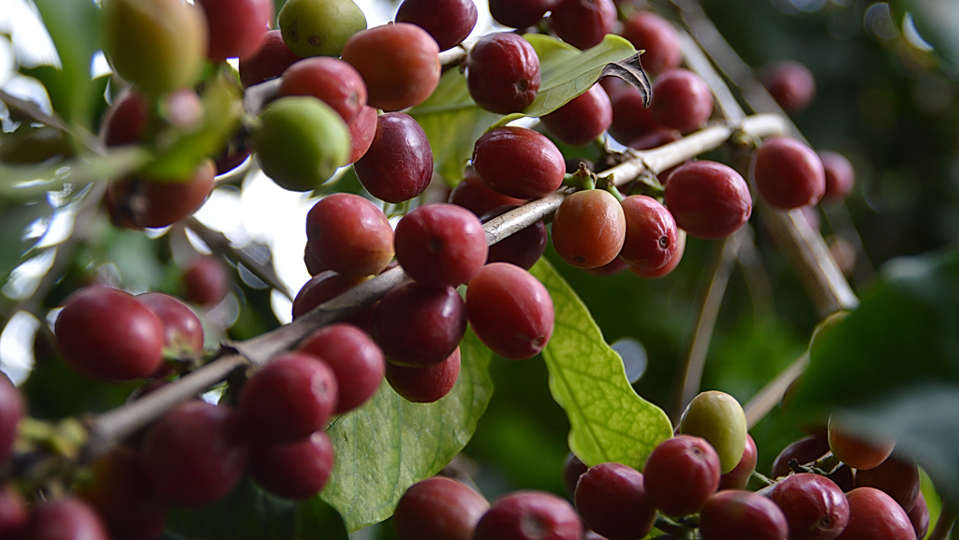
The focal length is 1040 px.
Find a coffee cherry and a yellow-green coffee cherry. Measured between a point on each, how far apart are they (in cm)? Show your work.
Coffee cherry: pixel (109, 335), depth ≈ 13.6 cm
Yellow-green coffee cherry: pixel (302, 142), depth ≈ 13.8 cm
Difference across the image ≈ 3.5 cm
Depth difference = 13.8 − 13.6 = 0.2 cm
Total distance = √(difference across the image² + depth difference²) = √(3.5² + 0.2²) = 3.5 cm
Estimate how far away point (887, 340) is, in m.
0.137
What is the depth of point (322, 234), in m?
0.163
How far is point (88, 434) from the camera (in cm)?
12.5
